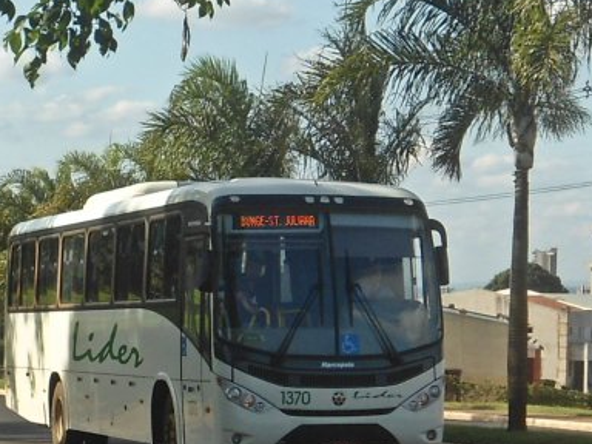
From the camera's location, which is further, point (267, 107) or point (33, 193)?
point (33, 193)

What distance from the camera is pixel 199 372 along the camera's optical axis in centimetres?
1814

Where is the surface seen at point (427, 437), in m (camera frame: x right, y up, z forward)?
(1.37, -2.24, 18.06)

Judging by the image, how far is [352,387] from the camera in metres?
17.7

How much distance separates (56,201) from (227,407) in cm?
3255

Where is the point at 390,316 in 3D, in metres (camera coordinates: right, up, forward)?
(0.99, -0.99, 18.13)

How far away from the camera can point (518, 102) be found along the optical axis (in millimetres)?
25802

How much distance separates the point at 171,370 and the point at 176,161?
17713 mm

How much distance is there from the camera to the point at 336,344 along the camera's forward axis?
1778cm

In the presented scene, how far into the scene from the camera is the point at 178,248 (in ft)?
63.1

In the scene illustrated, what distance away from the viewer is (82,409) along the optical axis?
22886 mm

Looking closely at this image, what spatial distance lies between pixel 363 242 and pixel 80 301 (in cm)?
587

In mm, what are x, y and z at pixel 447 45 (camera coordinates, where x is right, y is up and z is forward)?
(2261, 2627, 25992)

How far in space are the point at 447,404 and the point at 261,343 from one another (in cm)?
2719

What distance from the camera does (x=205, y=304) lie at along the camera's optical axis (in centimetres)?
1805

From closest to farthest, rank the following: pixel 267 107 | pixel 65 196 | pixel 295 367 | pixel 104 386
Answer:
pixel 295 367
pixel 104 386
pixel 267 107
pixel 65 196

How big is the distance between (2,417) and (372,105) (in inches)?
399

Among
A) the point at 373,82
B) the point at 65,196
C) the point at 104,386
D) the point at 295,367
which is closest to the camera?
the point at 295,367

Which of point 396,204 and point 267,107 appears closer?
point 396,204

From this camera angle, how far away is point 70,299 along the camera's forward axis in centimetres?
2351

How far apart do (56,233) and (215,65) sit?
1250 cm

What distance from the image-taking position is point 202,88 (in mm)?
36337

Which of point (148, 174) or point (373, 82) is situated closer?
point (373, 82)
